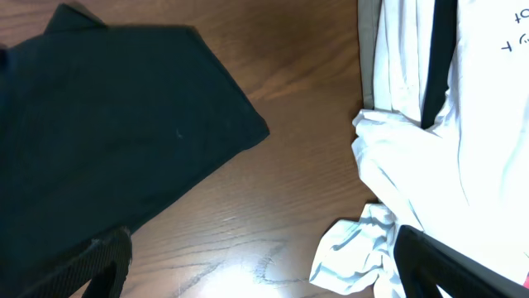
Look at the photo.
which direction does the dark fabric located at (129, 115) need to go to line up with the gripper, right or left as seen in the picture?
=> right
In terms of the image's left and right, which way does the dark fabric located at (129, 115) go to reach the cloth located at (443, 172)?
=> right
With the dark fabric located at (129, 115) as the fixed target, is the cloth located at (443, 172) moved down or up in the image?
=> up
